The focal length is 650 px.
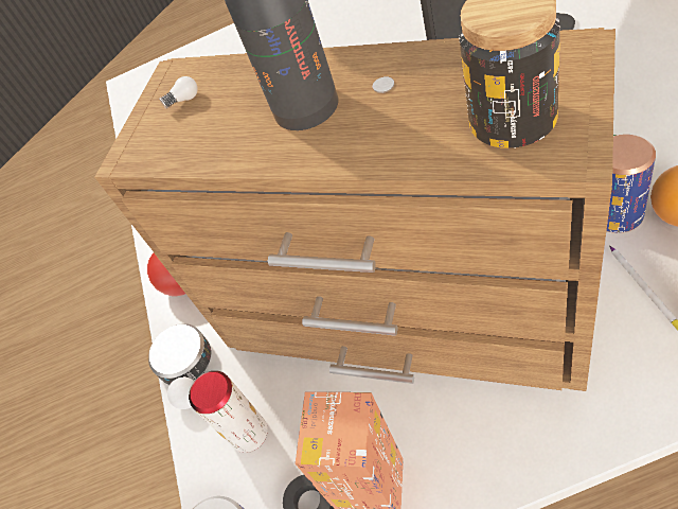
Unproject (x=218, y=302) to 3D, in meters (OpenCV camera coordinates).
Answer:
(-0.146, 0.058, 0.784)

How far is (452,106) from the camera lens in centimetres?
57.5

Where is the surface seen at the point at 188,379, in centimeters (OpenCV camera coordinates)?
(-20.3, 16.8, 86.9)

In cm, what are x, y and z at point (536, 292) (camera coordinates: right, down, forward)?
(17.9, 3.4, 60.7)

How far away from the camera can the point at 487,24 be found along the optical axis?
1.486ft

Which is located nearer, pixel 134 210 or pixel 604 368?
pixel 134 210

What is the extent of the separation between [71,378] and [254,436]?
1493 mm

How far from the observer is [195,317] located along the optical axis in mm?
970

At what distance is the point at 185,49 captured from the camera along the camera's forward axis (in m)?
1.404

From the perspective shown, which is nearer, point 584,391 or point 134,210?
point 134,210

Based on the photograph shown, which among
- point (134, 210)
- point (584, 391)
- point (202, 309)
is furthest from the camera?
point (202, 309)

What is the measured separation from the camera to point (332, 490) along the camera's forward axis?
660 millimetres

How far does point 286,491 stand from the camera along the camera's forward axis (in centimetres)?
76.4

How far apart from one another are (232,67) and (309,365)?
40.1 cm

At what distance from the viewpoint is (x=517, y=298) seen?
2.043 feet

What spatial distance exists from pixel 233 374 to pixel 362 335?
229 mm

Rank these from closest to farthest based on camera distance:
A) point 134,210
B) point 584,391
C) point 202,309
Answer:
point 134,210, point 584,391, point 202,309

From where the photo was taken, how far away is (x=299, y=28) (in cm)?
53.0

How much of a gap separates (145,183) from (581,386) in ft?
1.744

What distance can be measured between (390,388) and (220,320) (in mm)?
231

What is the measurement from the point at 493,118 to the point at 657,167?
53.4 centimetres

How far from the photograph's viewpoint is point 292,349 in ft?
2.777
